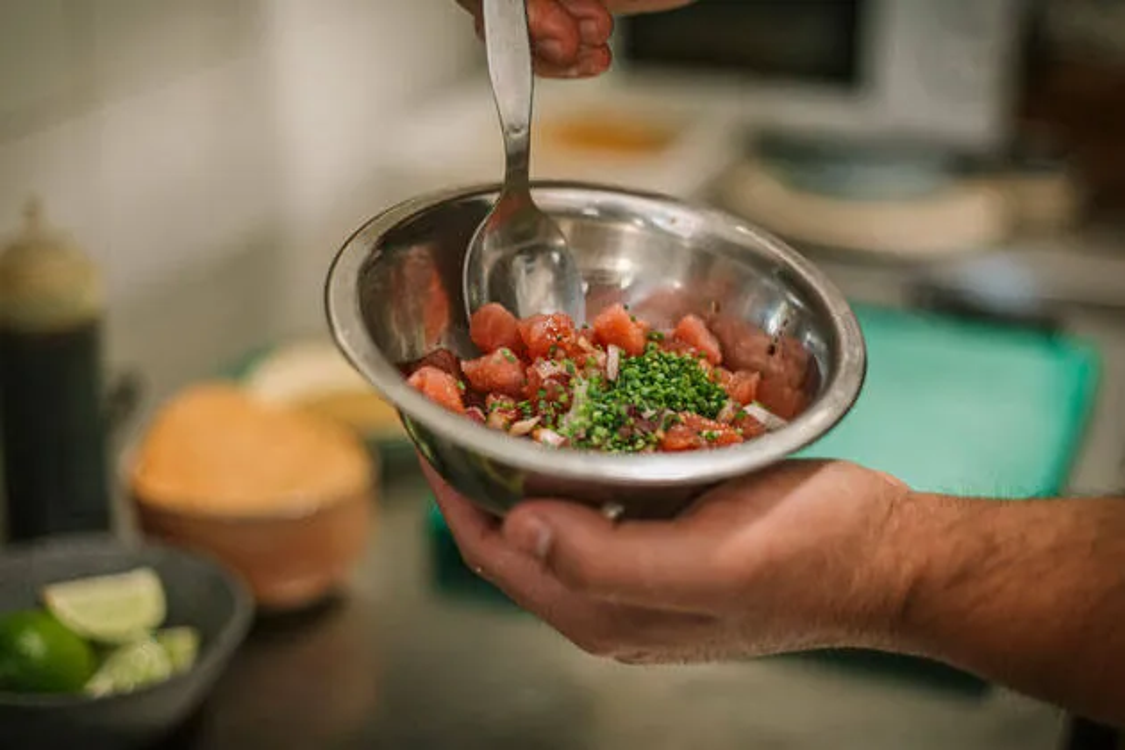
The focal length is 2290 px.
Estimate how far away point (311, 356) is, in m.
1.381
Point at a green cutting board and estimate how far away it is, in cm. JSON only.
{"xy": [968, 404], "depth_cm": 141.3}
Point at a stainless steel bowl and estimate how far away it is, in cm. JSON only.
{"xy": [615, 268], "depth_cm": 87.1}
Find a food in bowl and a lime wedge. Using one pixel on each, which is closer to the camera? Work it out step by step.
Food in bowl: at (620, 379), depth ≈ 81.3 cm
Lime wedge: at (109, 606), depth ≈ 108.5 cm
Depths: 81.3 < 108.5
Closer: food in bowl
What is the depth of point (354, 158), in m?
1.670
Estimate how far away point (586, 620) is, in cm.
80.7
